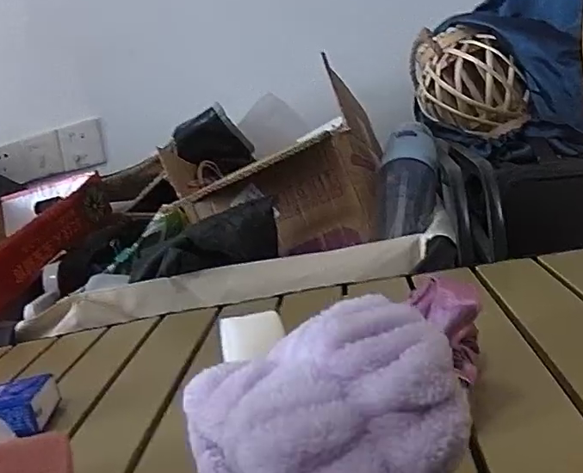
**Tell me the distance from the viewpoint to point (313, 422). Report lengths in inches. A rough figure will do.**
approx. 4 inches

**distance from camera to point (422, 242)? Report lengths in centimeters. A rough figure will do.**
approx. 64 centimeters

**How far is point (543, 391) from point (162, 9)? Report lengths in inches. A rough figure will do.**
approx. 41 inches

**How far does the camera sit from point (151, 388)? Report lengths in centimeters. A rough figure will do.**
approx. 44 centimeters

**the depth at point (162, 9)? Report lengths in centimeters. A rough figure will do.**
approx. 114 centimeters

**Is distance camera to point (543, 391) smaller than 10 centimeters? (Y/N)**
N

